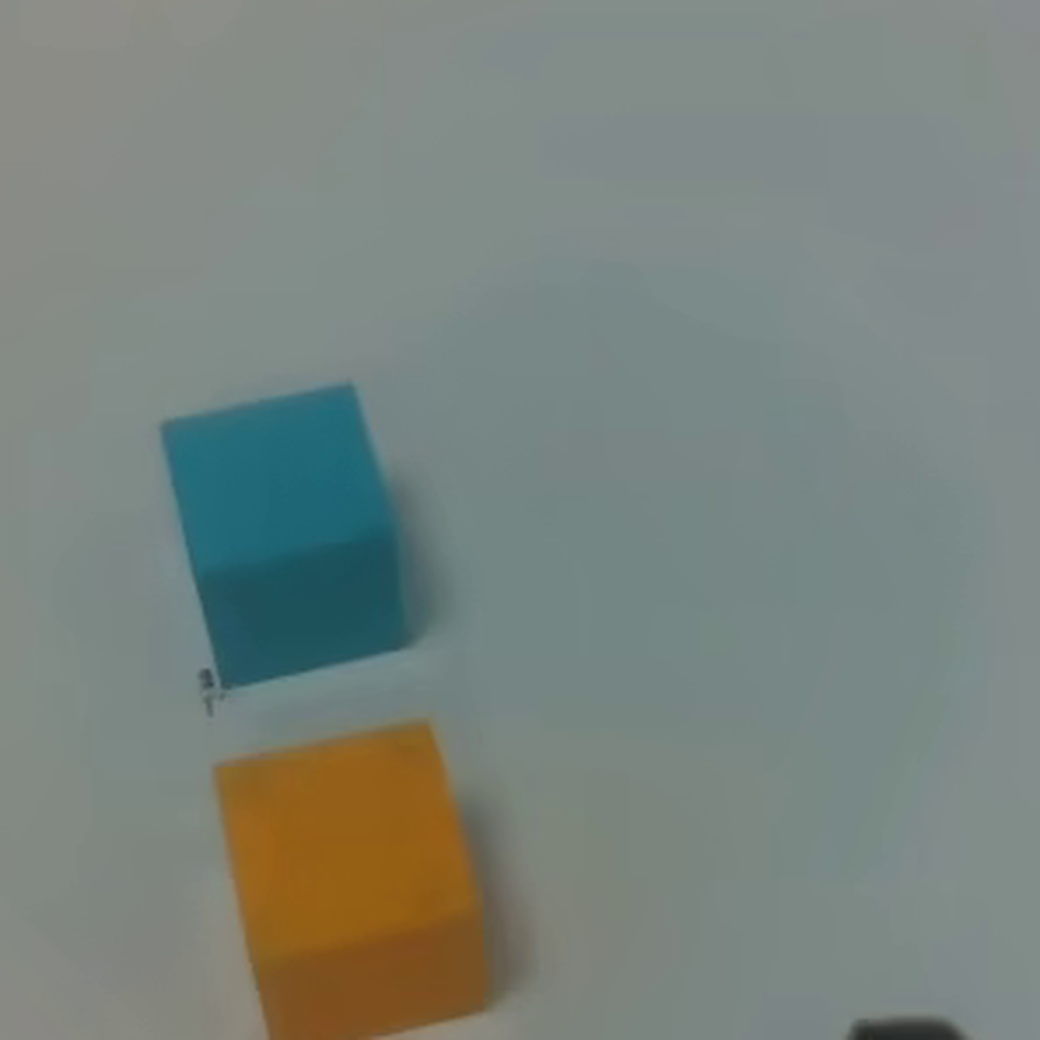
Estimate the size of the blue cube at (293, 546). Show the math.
Real size ≈ 5.5 cm
Opposite edges: (259, 403), (321, 662)
Size in pixels = √((321 - 259)² + (662 - 403)²) = 266 px
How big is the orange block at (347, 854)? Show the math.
Real size ≈ 5.4 cm
Opposite edges: (322, 744), (389, 1030)
Size in pixels = √((389 - 322)² + (1030 - 744)²) = 294 px
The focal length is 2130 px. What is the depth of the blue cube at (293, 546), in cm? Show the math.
Distance from the camera = focal length × real size / size in pixels = 2130 × 5.5 / 266 = 44.0 cm
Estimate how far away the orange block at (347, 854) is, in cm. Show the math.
Distance from the camera = focal length × real size / size in pixels = 2130 × 5.4 / 294 = 39.1 cm
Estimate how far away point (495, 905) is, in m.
0.416
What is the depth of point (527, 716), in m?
0.445
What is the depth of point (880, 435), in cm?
49.5
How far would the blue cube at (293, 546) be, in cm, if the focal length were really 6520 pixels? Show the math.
Distance from the camera = focal length × real size / size in pixels = 6520 × 5.5 / 266 = 134.8 cm
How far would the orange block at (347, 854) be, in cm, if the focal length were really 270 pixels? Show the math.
Distance from the camera = focal length × real size / size in pixels = 270 × 5.4 / 294 = 5.0 cm
